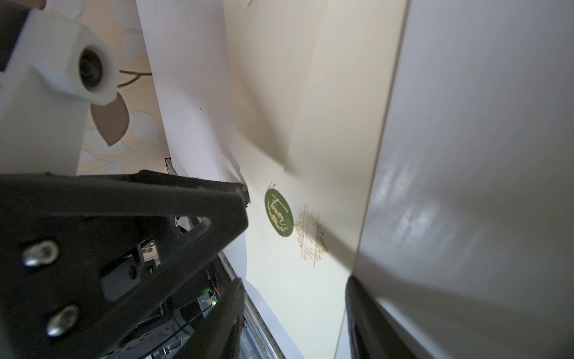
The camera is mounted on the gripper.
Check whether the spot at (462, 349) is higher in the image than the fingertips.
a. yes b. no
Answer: b.
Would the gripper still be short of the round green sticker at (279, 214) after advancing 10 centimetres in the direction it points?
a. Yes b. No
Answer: b.
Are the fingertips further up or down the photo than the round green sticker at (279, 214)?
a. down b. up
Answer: a.
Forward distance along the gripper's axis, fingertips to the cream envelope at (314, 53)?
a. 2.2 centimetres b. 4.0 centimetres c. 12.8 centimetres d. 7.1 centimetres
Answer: a.
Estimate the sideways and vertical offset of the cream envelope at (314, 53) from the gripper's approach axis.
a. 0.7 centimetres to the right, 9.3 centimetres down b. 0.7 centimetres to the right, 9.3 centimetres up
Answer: b.
